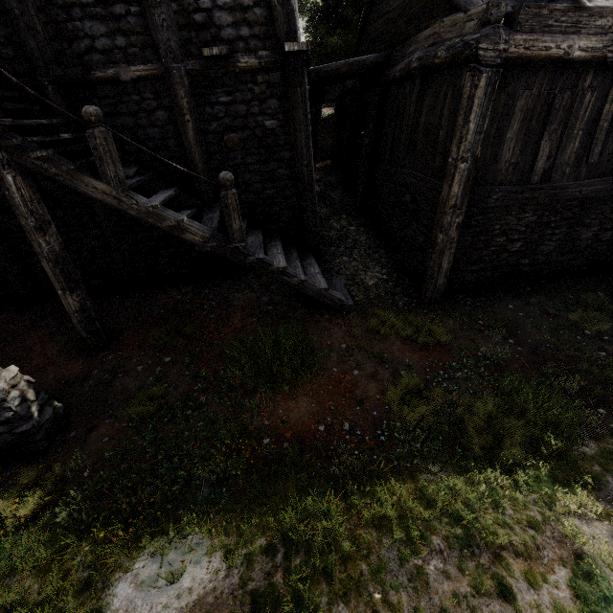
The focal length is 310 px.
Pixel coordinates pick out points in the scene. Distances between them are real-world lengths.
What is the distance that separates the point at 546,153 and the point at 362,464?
276 inches

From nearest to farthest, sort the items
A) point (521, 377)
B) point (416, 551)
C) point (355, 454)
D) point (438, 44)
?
1. point (416, 551)
2. point (355, 454)
3. point (521, 377)
4. point (438, 44)

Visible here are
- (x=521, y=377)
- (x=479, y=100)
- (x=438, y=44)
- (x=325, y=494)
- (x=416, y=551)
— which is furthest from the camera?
(x=438, y=44)

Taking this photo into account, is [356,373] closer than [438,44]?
Yes

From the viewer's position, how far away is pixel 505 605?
300cm

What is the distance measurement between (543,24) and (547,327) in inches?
219

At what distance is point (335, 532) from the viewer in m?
3.62

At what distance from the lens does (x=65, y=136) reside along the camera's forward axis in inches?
225

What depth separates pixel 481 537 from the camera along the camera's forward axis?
3.46 m

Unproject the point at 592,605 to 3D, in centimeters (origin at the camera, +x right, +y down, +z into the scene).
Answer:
(277, 290, 297)

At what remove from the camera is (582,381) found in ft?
17.1

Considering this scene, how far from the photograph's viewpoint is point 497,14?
5246mm

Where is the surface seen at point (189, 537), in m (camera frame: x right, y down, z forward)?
(-1.40, 2.76, 3.66)

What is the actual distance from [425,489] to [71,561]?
169 inches

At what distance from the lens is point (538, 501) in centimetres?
375

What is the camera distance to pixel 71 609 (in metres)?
3.12

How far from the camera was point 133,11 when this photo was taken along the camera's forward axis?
5809 millimetres

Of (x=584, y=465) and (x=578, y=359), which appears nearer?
(x=584, y=465)

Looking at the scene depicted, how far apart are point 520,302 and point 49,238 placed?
32.8 ft

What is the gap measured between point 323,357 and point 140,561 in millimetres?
3992

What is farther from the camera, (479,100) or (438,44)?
(438,44)

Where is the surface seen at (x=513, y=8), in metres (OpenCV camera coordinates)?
(3.57, -5.13, 5.27)

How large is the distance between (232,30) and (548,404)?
8.83 meters
